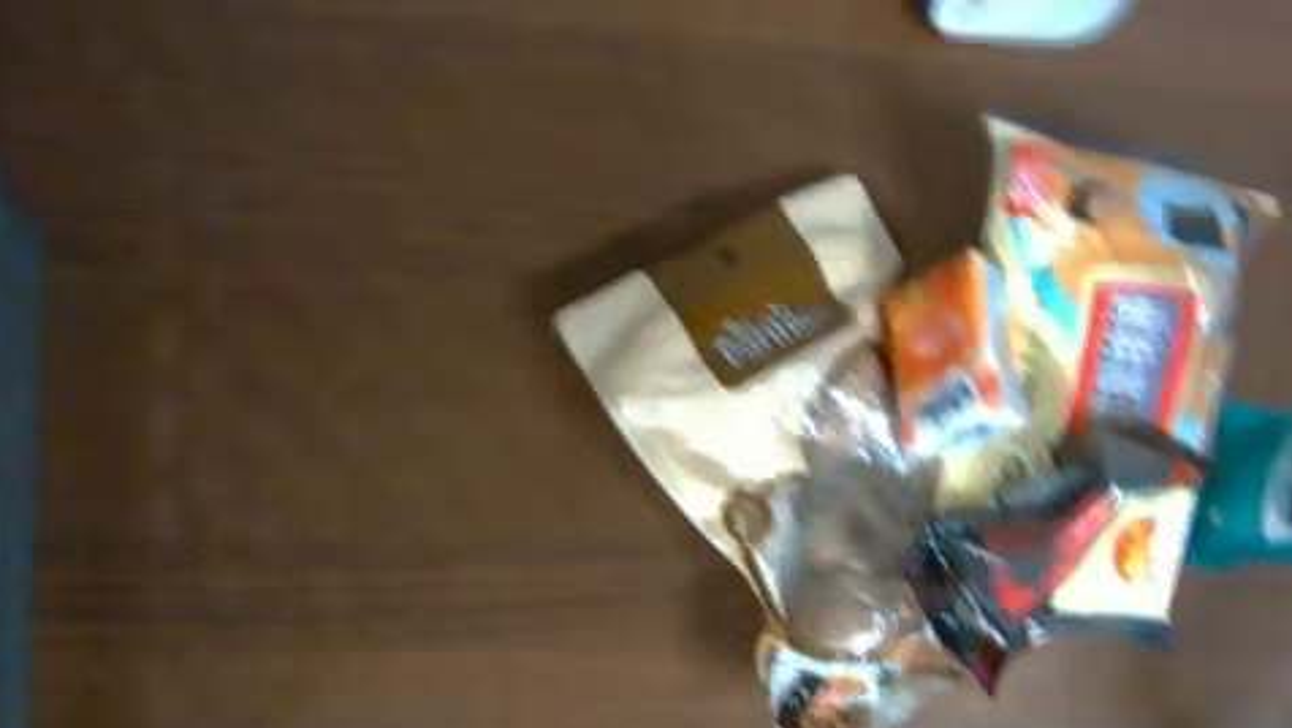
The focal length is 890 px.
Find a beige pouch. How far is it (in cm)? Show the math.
Position in the image: (734, 332)
Endpoints: (703, 244), (926, 691)
Apparent size = √((926 − 703)² + (691 − 244)²) = 500 px
Actual size ≈ 21.3 cm
Depth = focal length × actual size ÷ apparent size = 890 × 21.3 ÷ 500 = 37.9 cm
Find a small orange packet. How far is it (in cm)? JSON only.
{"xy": [948, 378], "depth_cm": 35.9}
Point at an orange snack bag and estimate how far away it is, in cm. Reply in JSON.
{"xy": [1122, 324], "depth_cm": 37.4}
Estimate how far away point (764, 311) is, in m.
0.369
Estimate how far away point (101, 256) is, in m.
0.362
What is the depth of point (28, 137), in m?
0.360
